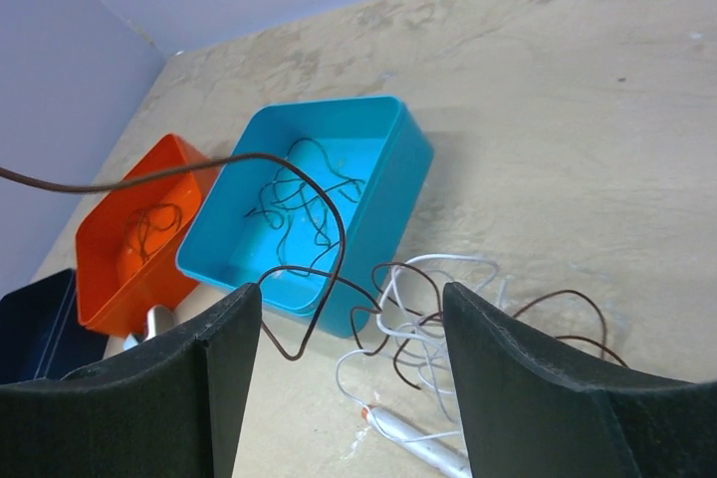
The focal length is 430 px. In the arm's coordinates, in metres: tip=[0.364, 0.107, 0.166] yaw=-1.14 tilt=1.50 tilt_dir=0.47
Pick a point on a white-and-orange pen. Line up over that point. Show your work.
White-and-orange pen: at (439, 457)
Going straight down, the gripper lands at: (487, 393)
Gap right in the picture ≈ -0.033 m
Gap up in the picture ≈ -0.033 m
Picture right, in the arm's axes = (cos(yaw), sin(yaw)) = (cos(-1.14), sin(-1.14)) = (0.418, -0.909)
Picture up, in the arm's axes = (-sin(yaw), cos(yaw)) = (0.909, 0.418)
Move = gap right × picture right + gap up × picture up = -0.033 × (0.418, -0.909) + (-0.033) × (0.909, 0.418) = (-0.044, 0.016) m
New position = tip + move = (0.364, 0.107) + (-0.044, 0.016) = (0.320, 0.123) m
Distance to move = √((-0.044)² + 0.016²) = 0.047 m
Lined up already (within 0.02 m)? 0.047 ≥ 0.02, so no
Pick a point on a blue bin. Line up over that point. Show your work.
Blue bin: at (352, 139)
Going straight down, the gripper lands at: (487, 393)
Gap right in the picture ≈ -0.086 m
Gap up in the picture ≈ 0.253 m
Picture right, in the arm's axes = (cos(yaw), sin(yaw)) = (cos(-1.14), sin(-1.14)) = (0.418, -0.909)
Picture up, in the arm's axes = (-sin(yaw), cos(yaw)) = (0.909, 0.418)
Move = gap right × picture right + gap up × picture up = -0.086 × (0.418, -0.909) + 0.253 × (0.909, 0.418) = (0.194, 0.184) m
New position = tip + move = (0.364, 0.107) + (0.194, 0.184) = (0.558, 0.291) m
Distance to move = √(0.194² + 0.184²) = 0.267 m
Lined up already (within 0.02 m)? 0.267 ≥ 0.02, so no
